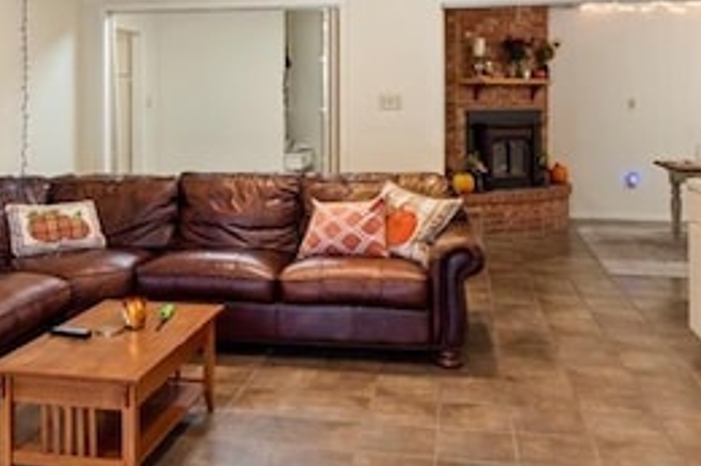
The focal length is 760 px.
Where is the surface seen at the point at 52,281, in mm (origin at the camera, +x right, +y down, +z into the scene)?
(-1464, 220, 3705)

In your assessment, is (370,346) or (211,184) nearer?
(370,346)

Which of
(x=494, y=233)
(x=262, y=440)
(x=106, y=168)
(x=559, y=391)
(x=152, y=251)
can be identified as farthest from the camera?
(x=494, y=233)

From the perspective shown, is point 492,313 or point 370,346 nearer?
point 370,346

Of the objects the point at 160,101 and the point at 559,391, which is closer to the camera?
the point at 559,391

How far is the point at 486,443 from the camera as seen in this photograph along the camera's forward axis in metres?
3.14

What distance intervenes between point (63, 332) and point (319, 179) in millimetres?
2183

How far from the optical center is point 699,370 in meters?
3.98

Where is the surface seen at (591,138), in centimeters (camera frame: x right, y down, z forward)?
(258, -107, 840)

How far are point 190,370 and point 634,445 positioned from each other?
1.94m

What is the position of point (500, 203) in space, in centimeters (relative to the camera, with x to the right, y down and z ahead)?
(143, -34, 759)

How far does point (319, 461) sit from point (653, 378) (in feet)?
5.91

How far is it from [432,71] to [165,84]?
11.7ft

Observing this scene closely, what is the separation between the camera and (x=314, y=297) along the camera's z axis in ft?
13.2

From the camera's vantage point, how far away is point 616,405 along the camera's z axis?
3534mm

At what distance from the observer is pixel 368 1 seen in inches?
228

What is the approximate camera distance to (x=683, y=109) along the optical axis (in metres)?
8.22

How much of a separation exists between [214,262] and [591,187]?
5502 mm

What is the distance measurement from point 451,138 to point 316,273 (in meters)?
4.32

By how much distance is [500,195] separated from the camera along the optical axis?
7562mm

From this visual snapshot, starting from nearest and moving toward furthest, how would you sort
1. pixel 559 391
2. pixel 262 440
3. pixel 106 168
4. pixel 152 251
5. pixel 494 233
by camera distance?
pixel 262 440, pixel 559 391, pixel 152 251, pixel 106 168, pixel 494 233

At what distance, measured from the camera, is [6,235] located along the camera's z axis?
4249 mm

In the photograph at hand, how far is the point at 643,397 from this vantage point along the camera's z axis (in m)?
3.63
